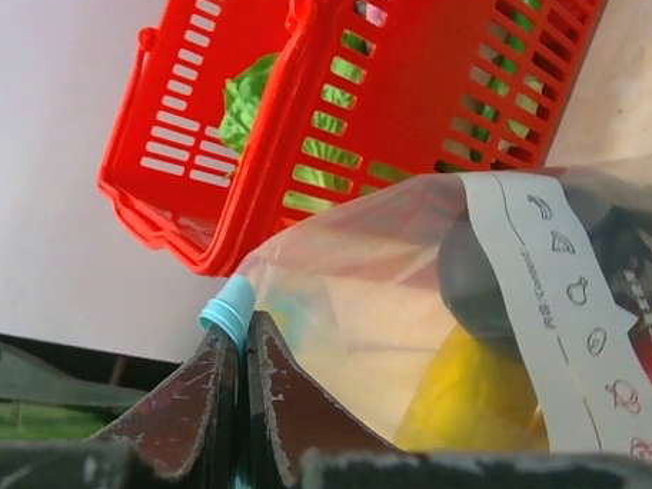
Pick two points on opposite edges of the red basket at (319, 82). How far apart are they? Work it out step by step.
Real size ≈ 37.5 cm
Endpoints: (130, 82), (572, 82)
Size in pixels = 572 − 130 = 442 px
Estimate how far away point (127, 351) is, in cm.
83.4
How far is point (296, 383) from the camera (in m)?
0.098
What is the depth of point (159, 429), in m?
0.079
